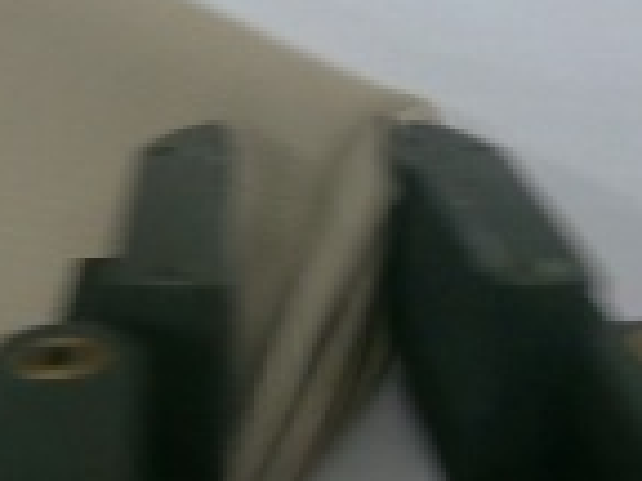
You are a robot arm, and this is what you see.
How far off is the point at 523,118 from whoever took this picture (mm)? A rough figure will do.
=> Roughly 123 mm
From the camera's point of view, is the point at 341,180 more than 200 mm away? (yes/no)
=> No
Estimate the camera's range to the point at 613,429. Measure in mm. A rough figure will do.
=> Roughly 69 mm
I want to know how far the point at 613,429 is from the point at 341,180. Measure in mm. A rough figure will do.
=> Roughly 43 mm
How far from the point at 483,465 is the point at 37,193 (mm)? A rough figure will do.
=> Roughly 58 mm
